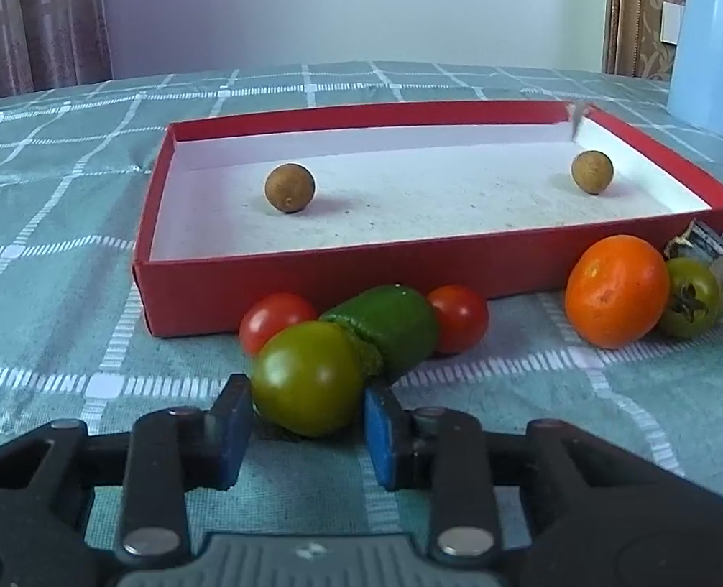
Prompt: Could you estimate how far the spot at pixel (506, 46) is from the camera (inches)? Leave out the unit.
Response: 42.8

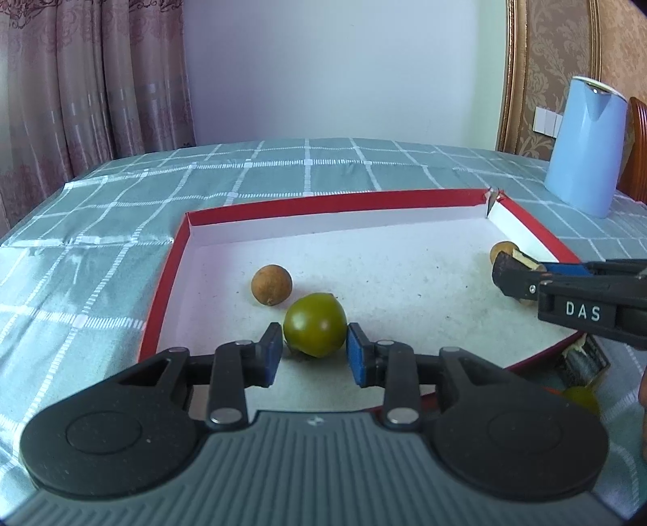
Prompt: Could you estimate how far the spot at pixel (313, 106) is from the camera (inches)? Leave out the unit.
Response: 40.4

